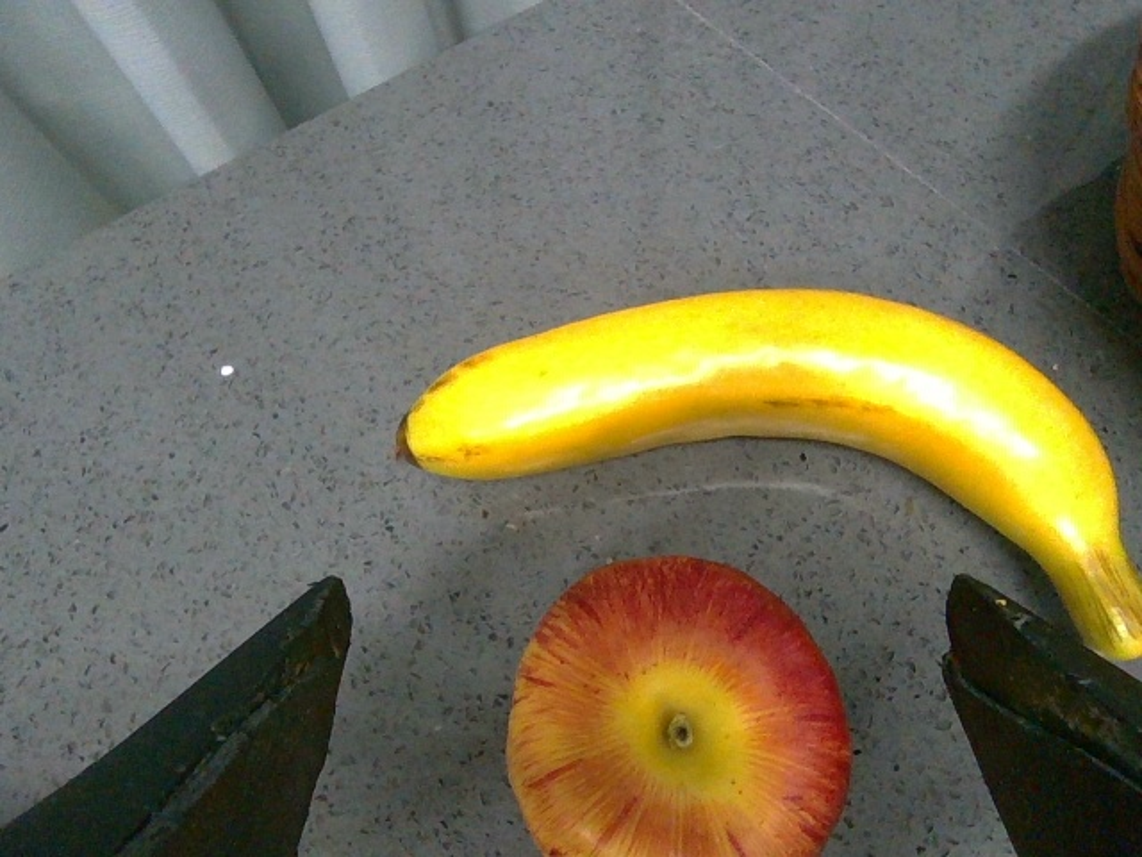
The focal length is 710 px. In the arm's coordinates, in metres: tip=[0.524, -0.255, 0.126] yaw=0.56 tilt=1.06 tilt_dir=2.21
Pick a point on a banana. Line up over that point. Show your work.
Banana: at (889, 379)
Spot straight below the gripper: (637, 642)
Error right in the picture ~ 0.064 m
Error up in the picture ~ 0.071 m
Picture right, in the arm's axes = (cos(yaw), sin(yaw)) = (cos(0.56), sin(0.56)) = (0.847, 0.531)
Picture up, in the arm's axes = (-sin(yaw), cos(yaw)) = (-0.531, 0.847)
Move = error right * picture right + error up * picture up = 0.064 * (0.847, 0.531) + 0.071 * (-0.531, 0.847) = (0.017, 0.094) m
New position = tip + move = (0.524, -0.255) + (0.017, 0.094) = (0.541, -0.161) m
Length of the move = sqrt(0.017**2 + 0.094**2) = 0.096 m
Already lined up (within 0.02 m)? 0.096 >= 0.02, so no
